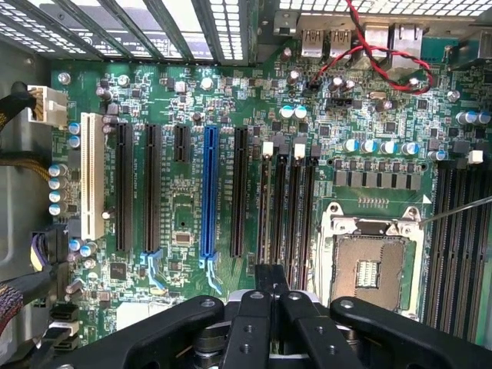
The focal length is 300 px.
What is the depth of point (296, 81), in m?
0.207
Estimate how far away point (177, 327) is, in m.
0.090
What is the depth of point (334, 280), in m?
0.219
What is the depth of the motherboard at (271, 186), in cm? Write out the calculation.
Physical size ≈ 27.3 cm
Edge pixels: (53, 202), (438, 175)
Apparent size = √((438 - 53)² + (202 - 175)²) = 386 px
Depth = focal length · physical size / apparent size = 300 · 27.3 / 386 = 21.2 cm
